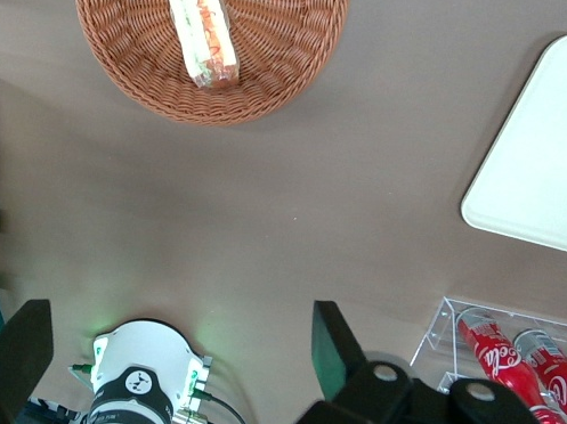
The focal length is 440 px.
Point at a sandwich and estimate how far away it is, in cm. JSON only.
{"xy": [202, 21], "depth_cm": 44.5}
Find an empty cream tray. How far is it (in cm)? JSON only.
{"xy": [536, 160], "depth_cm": 56.7}
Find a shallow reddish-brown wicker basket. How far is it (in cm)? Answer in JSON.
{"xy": [124, 57], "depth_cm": 52.7}
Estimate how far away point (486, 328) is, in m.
0.635
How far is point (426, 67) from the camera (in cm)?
53.5
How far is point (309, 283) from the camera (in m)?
0.682
